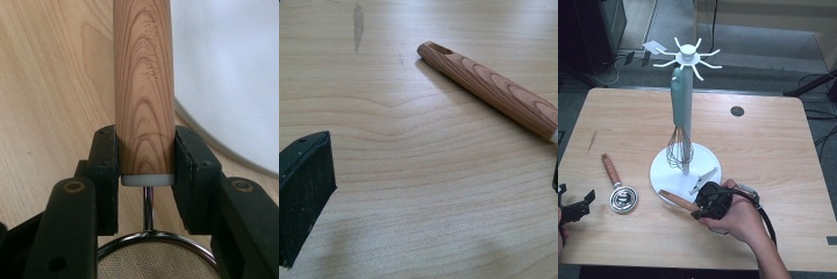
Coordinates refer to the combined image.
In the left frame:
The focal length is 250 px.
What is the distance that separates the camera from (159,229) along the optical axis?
137 millimetres

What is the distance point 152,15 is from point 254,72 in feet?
0.226

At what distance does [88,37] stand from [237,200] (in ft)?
0.427

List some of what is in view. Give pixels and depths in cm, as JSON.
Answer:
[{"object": "wooden handle", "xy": [144, 87], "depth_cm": 9.4}]

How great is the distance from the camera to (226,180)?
0.248ft

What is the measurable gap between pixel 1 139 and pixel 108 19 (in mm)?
99

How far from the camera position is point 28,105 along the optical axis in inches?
5.97

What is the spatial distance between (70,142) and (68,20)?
77 millimetres

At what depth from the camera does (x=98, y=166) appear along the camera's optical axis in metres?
0.075

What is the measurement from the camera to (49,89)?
0.152 metres

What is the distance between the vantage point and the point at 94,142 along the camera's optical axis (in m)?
0.091

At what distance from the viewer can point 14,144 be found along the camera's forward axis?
149 millimetres

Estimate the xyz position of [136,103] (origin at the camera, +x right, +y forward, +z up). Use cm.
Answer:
(-0.1, 9.4, 1.3)

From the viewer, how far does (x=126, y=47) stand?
0.096m

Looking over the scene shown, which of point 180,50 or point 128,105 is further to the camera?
point 180,50

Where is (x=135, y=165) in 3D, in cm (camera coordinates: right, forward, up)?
(-0.2, 9.2, -1.0)

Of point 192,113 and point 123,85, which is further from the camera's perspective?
point 192,113

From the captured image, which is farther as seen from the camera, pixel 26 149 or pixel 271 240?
pixel 26 149
